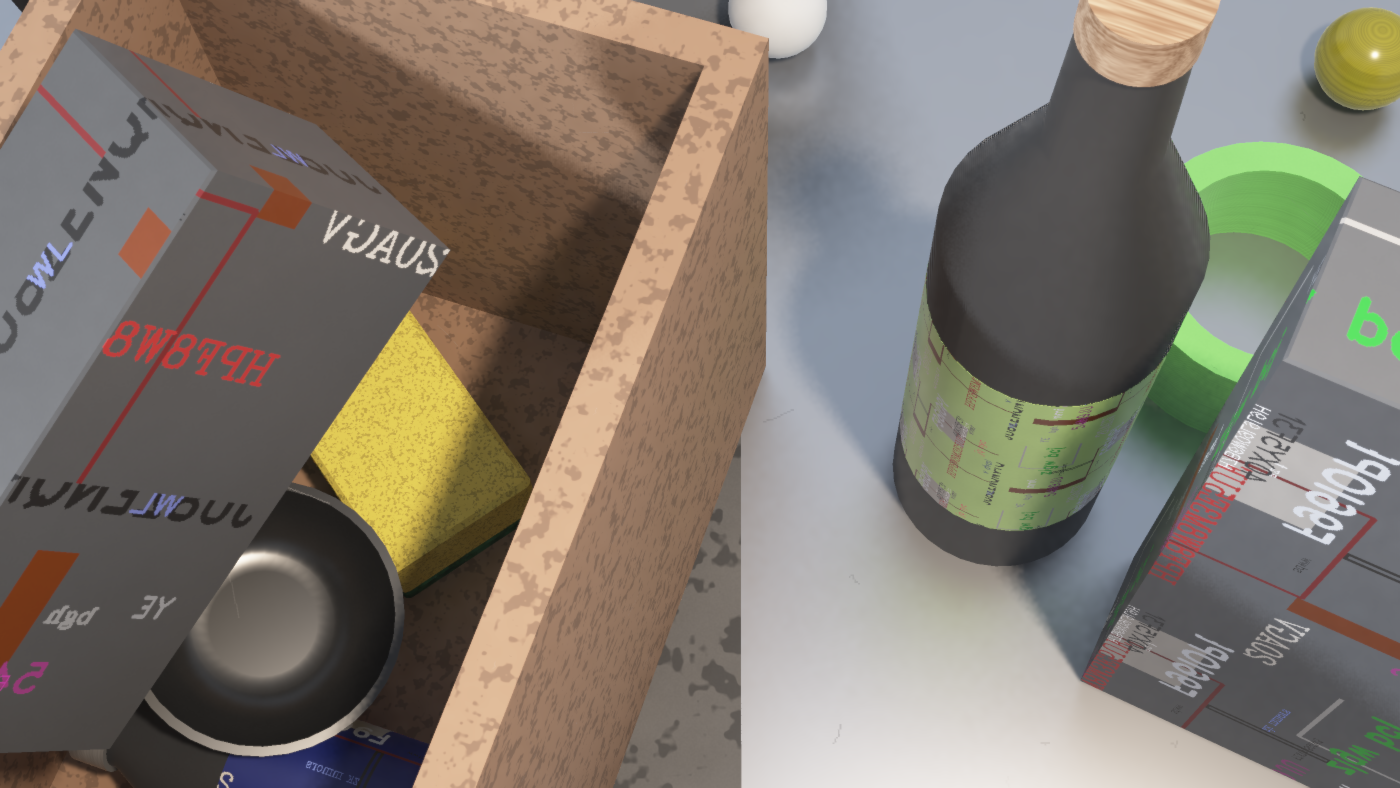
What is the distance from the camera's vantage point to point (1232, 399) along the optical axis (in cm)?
51.7

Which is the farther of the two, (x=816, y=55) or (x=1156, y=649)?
(x=816, y=55)

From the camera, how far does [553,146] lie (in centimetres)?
57.8

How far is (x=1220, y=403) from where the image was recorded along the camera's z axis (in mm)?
670

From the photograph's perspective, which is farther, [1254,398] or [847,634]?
[847,634]

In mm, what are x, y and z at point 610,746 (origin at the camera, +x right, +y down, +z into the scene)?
(-30, 116, 615)

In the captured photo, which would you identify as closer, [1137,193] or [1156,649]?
[1137,193]

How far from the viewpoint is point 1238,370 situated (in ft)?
2.143

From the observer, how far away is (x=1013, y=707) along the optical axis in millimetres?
657

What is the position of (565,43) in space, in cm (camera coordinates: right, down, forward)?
(-3.7, -9.8, 52.0)

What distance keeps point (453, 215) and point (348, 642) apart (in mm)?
151

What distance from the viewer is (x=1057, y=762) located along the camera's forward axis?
0.649 meters

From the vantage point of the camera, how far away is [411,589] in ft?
2.191

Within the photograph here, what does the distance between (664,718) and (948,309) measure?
207 mm

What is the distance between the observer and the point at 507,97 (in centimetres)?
55.9

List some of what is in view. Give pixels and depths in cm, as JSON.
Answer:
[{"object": "bowl", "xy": [289, 635], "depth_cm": 61.8}, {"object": "bottle", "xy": [1055, 292], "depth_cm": 49.3}]

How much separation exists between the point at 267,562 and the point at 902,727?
226 millimetres

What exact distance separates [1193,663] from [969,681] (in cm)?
9.4
